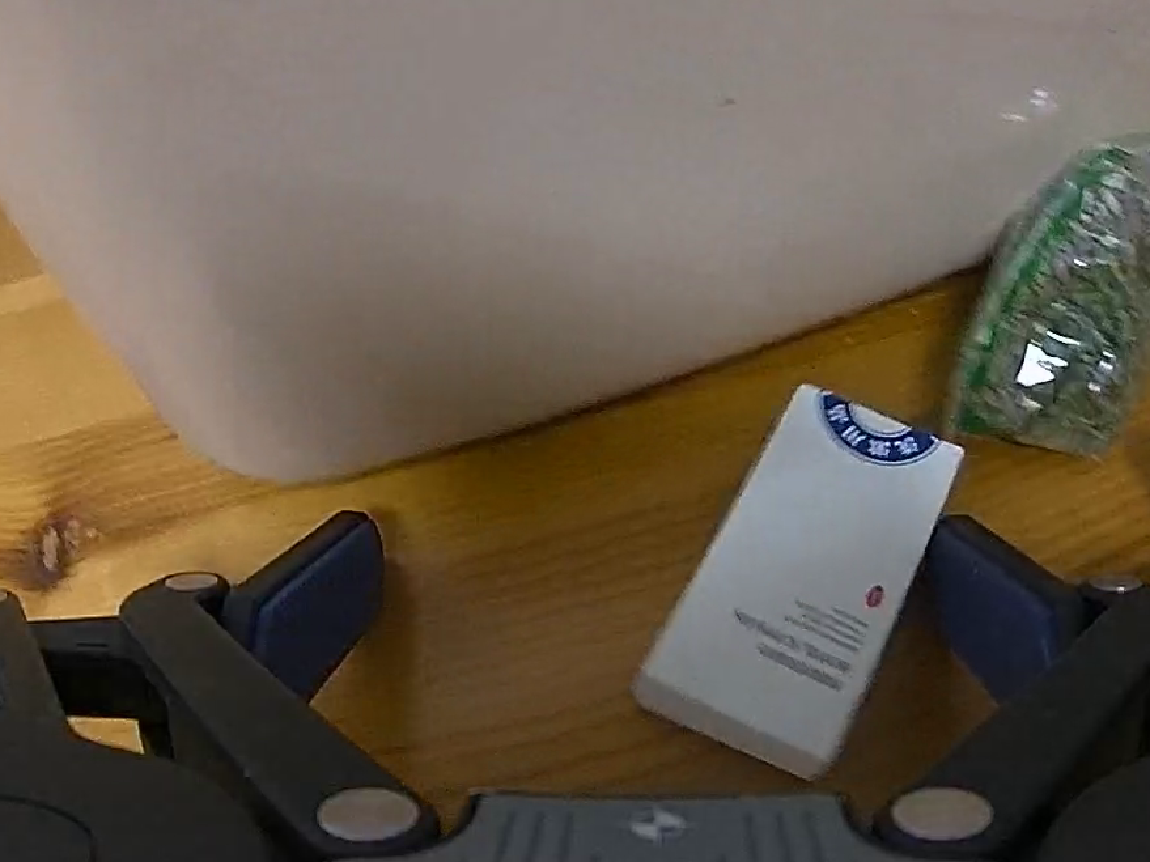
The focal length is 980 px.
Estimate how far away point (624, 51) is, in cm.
10.4
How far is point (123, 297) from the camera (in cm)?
11.1
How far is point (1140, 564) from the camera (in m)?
0.16
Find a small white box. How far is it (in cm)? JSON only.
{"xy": [768, 650], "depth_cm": 13.8}
